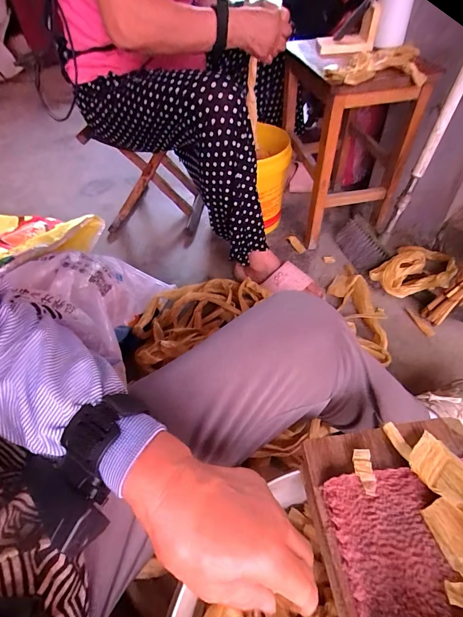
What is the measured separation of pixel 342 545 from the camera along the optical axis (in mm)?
262

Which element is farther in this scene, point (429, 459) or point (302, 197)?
point (302, 197)

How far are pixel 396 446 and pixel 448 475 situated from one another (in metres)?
0.04

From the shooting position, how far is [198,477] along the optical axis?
22.9 centimetres

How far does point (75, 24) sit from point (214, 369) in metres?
0.79

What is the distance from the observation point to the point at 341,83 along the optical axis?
0.66 metres

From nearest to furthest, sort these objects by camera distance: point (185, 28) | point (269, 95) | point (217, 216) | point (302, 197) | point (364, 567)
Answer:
point (364, 567), point (185, 28), point (217, 216), point (269, 95), point (302, 197)

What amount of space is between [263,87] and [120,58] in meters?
0.47

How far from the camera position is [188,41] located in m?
0.61

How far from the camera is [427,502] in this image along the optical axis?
0.28 m

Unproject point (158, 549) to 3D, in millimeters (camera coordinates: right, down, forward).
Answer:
(-45, 150, 212)

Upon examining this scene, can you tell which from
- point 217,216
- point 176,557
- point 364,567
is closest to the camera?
point 176,557

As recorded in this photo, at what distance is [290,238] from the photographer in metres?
1.01

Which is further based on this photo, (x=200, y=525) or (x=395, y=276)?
(x=395, y=276)

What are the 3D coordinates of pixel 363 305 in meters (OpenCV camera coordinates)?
(0.316, -0.008, 0.812)

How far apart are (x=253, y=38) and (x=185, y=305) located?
568 millimetres

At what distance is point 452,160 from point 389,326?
1.443 feet

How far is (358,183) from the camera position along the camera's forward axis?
3.751ft

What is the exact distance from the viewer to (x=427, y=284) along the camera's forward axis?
2.611 ft

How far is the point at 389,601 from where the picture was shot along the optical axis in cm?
23.8

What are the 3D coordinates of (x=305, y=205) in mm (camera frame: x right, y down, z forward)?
(250, -347, 1146)

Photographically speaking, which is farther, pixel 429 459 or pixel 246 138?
pixel 246 138

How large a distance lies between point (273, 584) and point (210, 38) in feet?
2.47
